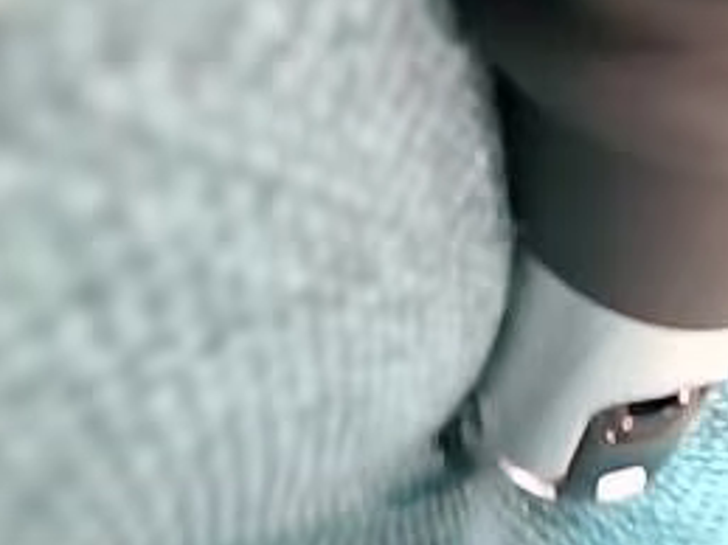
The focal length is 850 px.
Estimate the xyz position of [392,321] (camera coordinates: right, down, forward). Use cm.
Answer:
(0.3, 0.4, 7.7)

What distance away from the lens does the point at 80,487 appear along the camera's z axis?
60 millimetres

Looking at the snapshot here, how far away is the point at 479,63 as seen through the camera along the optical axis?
0.237ft

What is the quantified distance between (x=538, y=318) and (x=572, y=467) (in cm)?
2.6

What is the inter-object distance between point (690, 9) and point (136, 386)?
0.046 meters

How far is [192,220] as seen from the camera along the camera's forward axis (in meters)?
0.059

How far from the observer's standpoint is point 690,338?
0.093 metres

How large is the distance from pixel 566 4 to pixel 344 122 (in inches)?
0.75

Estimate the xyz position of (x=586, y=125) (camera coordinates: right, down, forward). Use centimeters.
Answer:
(1.8, -1.2, 6.8)

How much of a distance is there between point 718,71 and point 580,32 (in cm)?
1.1

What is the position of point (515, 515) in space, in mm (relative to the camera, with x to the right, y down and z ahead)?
(18, 29, 103)

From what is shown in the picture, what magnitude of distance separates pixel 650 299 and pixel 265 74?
4.9cm

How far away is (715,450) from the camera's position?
0.111 m

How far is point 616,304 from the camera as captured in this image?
3.46 inches

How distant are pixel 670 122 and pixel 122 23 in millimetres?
40

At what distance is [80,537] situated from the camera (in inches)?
2.43

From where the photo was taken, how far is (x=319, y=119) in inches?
2.48

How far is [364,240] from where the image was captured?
71mm
